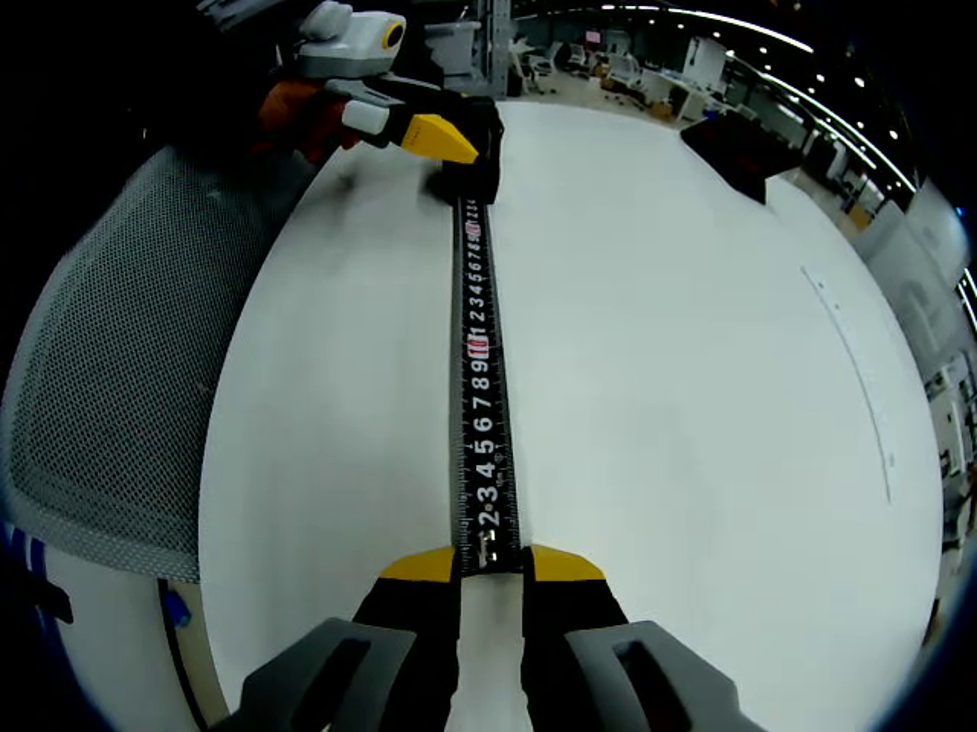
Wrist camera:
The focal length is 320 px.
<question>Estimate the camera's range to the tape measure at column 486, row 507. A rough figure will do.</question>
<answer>11 cm</answer>
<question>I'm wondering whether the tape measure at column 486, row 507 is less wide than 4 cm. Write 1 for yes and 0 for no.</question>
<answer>1</answer>
